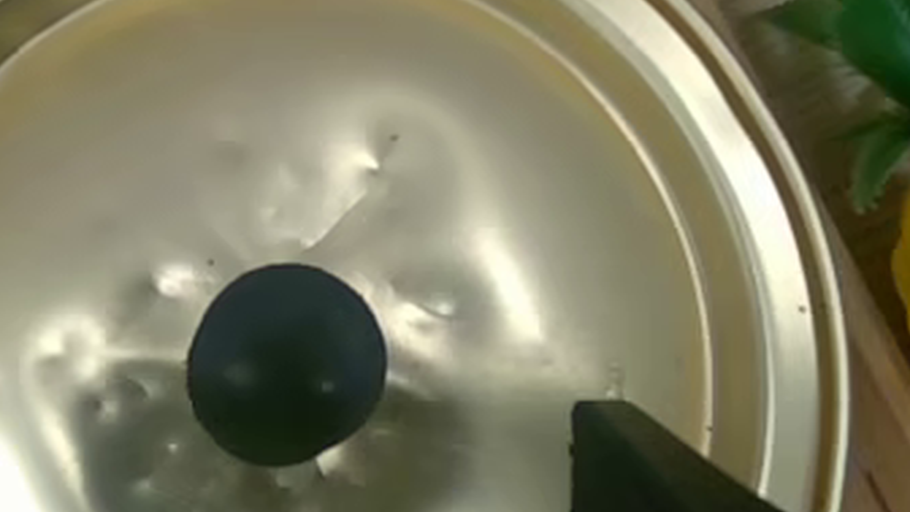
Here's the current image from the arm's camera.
Q1. Tell me the distance from the viewpoint to the black knob. Measure in millimetres.
A1. Around 143 millimetres

Q2. How wide does the black knob measure in millimetres?
A2. Around 28 millimetres

